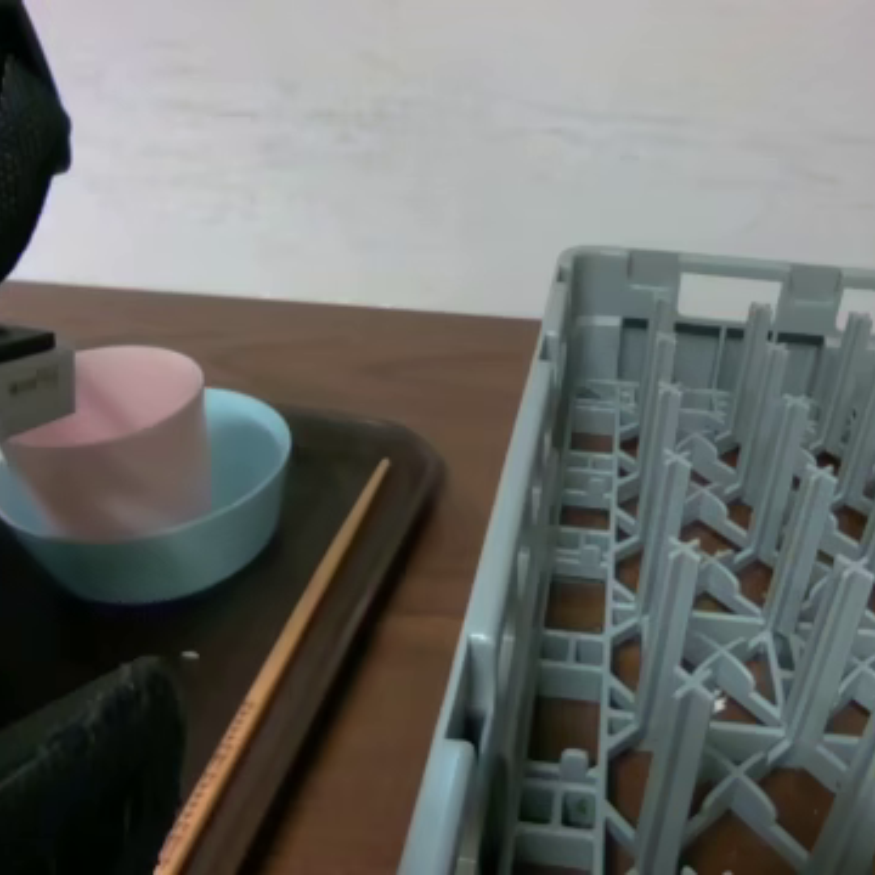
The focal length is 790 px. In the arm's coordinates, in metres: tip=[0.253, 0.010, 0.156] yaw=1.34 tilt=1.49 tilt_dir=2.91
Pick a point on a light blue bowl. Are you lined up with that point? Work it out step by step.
Light blue bowl: pixel (173, 565)
Where the gripper would land if lowered straight down: below the image
Gap right in the image ≈ -0.148 m
Gap up in the image ≈ 0.179 m
Image right, in the arm's axes = (cos(yaw), sin(yaw)) = (cos(1.34), sin(1.34)) = (0.229, 0.973)
Image up, in the arm's axes = (-sin(yaw), cos(yaw)) = (-0.973, 0.229)
Move = gap right × image right + gap up × image up = -0.148 × (0.229, 0.973) + 0.179 × (-0.973, 0.229) = (-0.208, -0.103) m
New position = tip + move = (0.253, 0.010) + (-0.208, -0.103) = (0.045, -0.093) m
Length of the move = √((-0.208)² + (-0.103)²) = 0.232 m
Lined up (within 0.02 m)? 0.232 ≥ 0.02, so no
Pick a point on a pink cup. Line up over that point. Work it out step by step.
Pink cup: pixel (113, 438)
Where the gripper would land if lowered straight down: below the image
Gap right in the image ≈ -0.154 m
Gap up in the image ≈ 0.172 m
Image right, in the arm's axes = (cos(yaw), sin(yaw)) = (cos(1.34), sin(1.34)) = (0.229, 0.973)
Image up, in the arm's axes = (-sin(yaw), cos(yaw)) = (-0.973, 0.229)
Move = gap right × image right + gap up × image up = -0.154 × (0.229, 0.973) + 0.172 × (-0.973, 0.229) = (-0.203, -0.110) m
New position = tip + move = (0.253, 0.010) + (-0.203, -0.110) = (0.050, -0.100) m
Length of the move = √((-0.203)² + (-0.110)²) = 0.231 m
Lined up before moving (within 0.02 m)? 0.231 ≥ 0.02, so no
